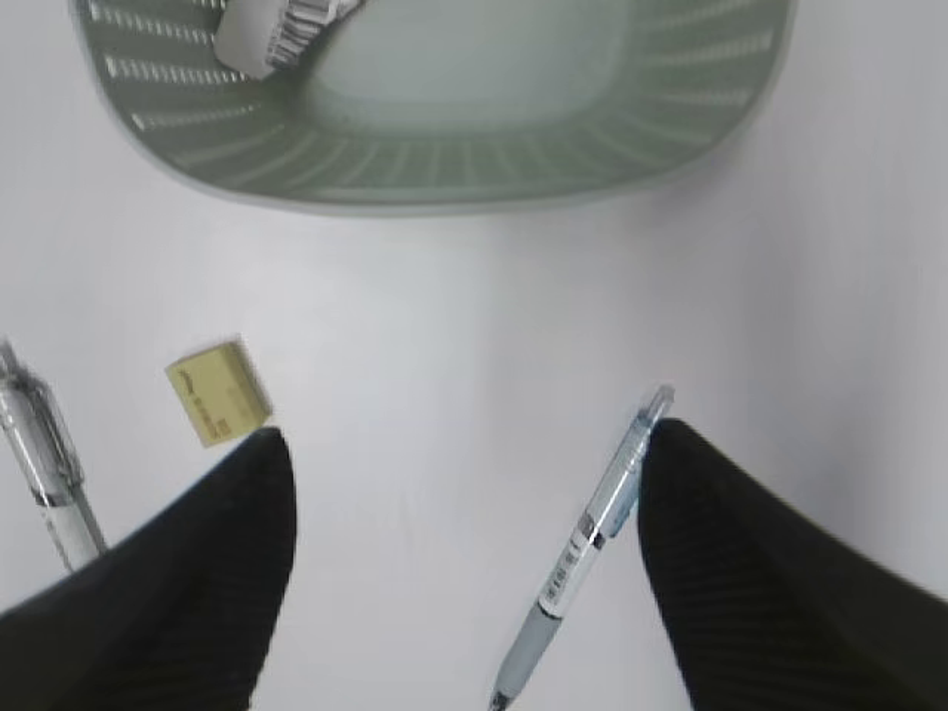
(1) Which side of the eraser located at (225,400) do I nudge, right or left, so it ends up closer to the middle of the image?
Solution: left
(2) From the viewpoint of someone looking back toward the camera, is the eraser on their left or right?
Solution: right
